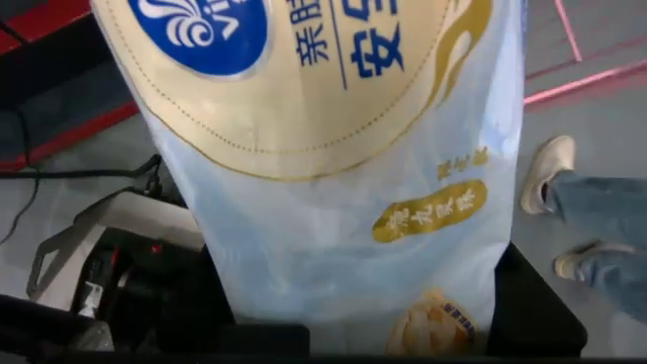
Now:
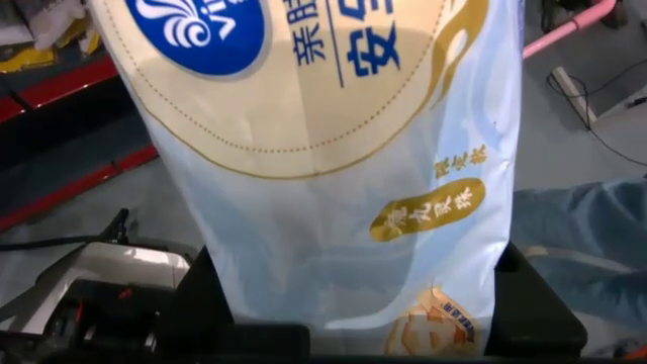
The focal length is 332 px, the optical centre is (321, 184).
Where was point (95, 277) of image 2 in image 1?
[126, 227]
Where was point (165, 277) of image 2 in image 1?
[193, 234]
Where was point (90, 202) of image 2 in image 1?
[126, 139]
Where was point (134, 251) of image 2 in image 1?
[164, 205]
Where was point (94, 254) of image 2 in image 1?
[124, 204]
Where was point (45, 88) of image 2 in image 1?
[46, 19]
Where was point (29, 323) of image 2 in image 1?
[69, 262]
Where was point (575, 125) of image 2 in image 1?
out of view
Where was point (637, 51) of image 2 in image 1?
out of view
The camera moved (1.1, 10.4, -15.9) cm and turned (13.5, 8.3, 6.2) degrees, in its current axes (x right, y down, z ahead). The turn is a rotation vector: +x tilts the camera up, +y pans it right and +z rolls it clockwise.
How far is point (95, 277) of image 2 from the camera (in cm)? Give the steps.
Same point in image 1: (126, 227)
Lens distortion: small
With the camera's turn undone = (126, 227) rotated by (-13.5, -8.3, -6.2) degrees = (48, 349)
Shift in y = 349 − 277 = 72 px
Pixels from centre = 349 − 184 = 165 px
Depth = (focal length × move down − pixels from centre × move ahead) / shift = (332 × 10.4 − 165 × (-15.9)) / 72 = (3452.8 − (-2623.5)) / 72 = 6076.3 / 72 = 84.4 cm
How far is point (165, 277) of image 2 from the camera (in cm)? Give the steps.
Same point in image 1: (193, 234)
Lens distortion: small
With the camera's turn undone = (193, 234) rotated by (-13.5, -8.3, -6.2) degrees = (133, 345)
Shift in y = 345 − 277 = 68 px
Pixels from centre = 345 − 184 = 161 px
Depth = (focal length × move down − pixels from centre × move ahead) / shift = (332 × 10.4 − 161 × (-15.9)) / 68 = (3452.8 − (-2559.9)) / 68 = 6012.7 / 68 = 88.4 cm
